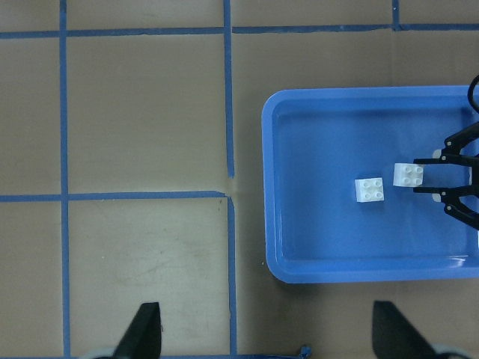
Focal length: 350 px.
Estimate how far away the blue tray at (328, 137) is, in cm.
47.4
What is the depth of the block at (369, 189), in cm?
46.7
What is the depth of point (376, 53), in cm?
50.2
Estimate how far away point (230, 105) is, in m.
0.502
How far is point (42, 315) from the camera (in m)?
0.499
